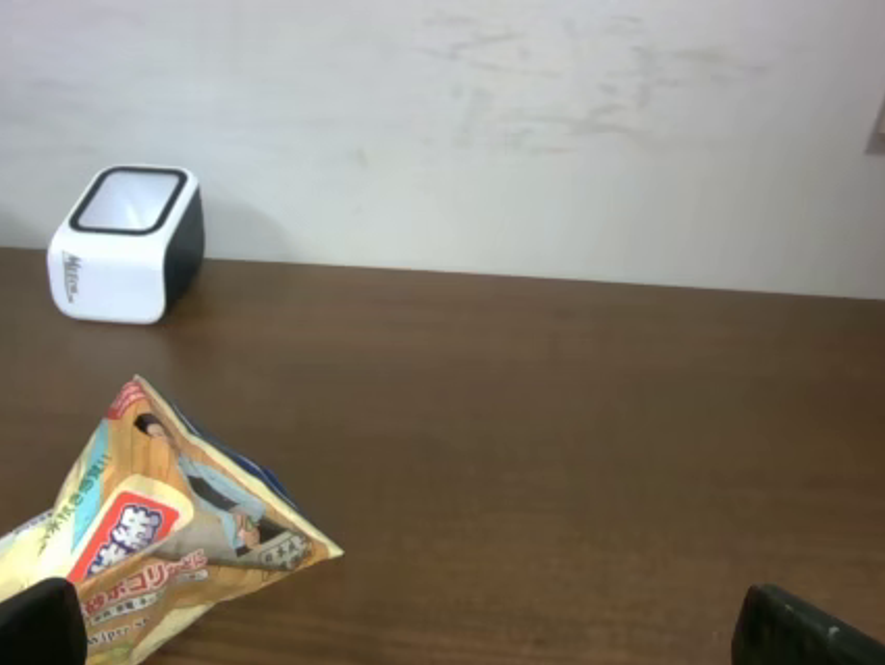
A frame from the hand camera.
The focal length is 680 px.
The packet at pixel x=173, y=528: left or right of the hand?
Hmm, left.
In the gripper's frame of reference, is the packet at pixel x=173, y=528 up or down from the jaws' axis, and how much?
You'd move 7.7 centimeters down.
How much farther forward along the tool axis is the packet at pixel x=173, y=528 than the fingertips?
The packet at pixel x=173, y=528 is 12.0 centimeters ahead.
